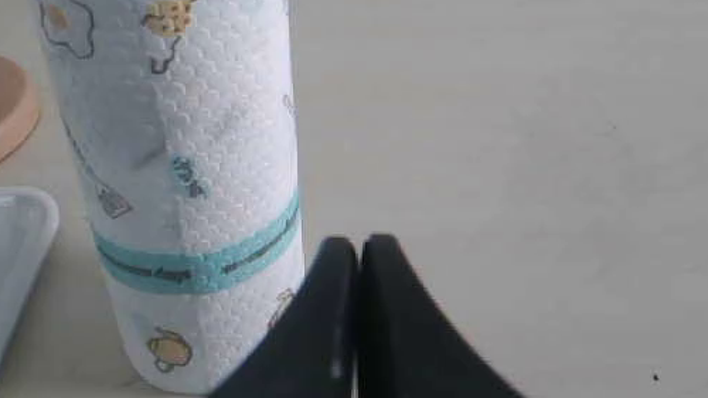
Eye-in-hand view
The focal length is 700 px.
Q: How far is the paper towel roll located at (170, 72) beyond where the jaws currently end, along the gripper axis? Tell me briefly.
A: Around 9.7 centimeters forward.
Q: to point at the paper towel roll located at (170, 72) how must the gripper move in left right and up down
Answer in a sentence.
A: Move 5.6 centimeters to the left and 0.7 centimeters up to align with the paper towel roll located at (170, 72).
